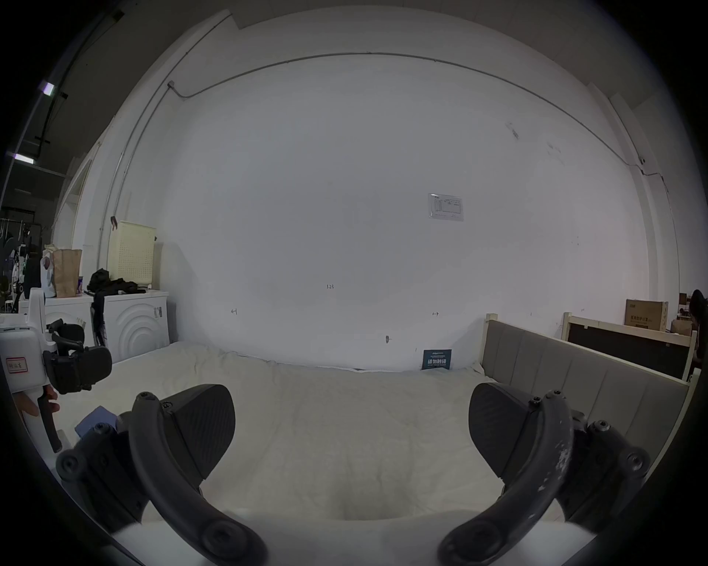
Q1. What's the z-distance of the surface at (447, 385) from the camera in meters?
A1. Approximately 0.870 meters.

Q2. Check: the surface at (394, 335) nearer than 2 meters to camera?
A2. Yes.

Q3. What is the distance between the surface at (445, 234) and the surface at (447, 385), measured point to point in meters?
A3. Approximately 0.825 meters.

Q4. Determine whether the surface at (344, 300) is positioned at a distance of less than 2.5 meters from the camera.
A4. Yes.

Q5. How far off is the surface at (344, 300) from the surface at (250, 169) in meters?
A5. Approximately 1.120 meters.

